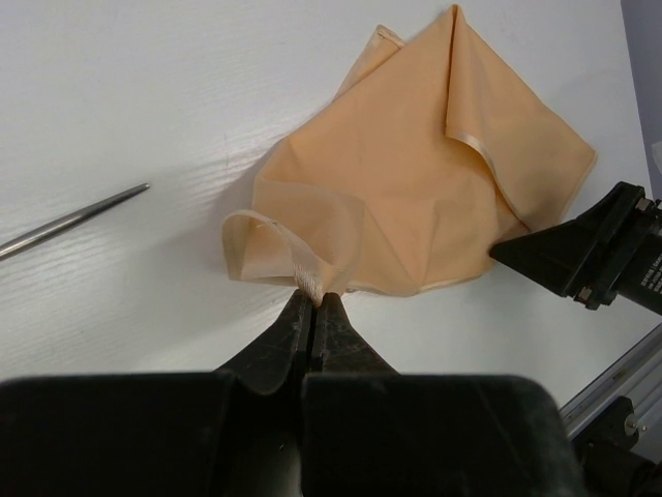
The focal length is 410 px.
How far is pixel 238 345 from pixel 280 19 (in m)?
0.249

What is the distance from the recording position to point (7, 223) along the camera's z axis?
0.239 metres

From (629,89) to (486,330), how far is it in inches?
14.56

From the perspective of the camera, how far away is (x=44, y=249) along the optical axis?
24.8 cm

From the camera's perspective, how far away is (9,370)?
242 millimetres

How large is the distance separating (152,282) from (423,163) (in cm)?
24.8

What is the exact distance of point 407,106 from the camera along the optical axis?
35.7 centimetres

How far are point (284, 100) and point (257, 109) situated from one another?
0.078ft

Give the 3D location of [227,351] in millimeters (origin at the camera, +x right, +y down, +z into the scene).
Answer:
(-79, 72, 300)

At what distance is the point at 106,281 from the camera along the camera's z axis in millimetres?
263

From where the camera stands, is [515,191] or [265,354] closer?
[265,354]

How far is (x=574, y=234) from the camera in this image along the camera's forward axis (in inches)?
13.37

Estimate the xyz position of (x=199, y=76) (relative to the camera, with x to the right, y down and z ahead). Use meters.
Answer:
(-0.095, -0.125, 0.282)

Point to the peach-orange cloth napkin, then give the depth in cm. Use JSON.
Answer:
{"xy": [414, 186], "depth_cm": 36.2}

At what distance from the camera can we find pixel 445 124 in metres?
0.376

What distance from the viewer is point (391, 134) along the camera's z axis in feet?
1.155

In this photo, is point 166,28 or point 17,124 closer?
point 17,124

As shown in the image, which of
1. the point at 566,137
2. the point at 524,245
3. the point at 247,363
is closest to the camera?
the point at 247,363
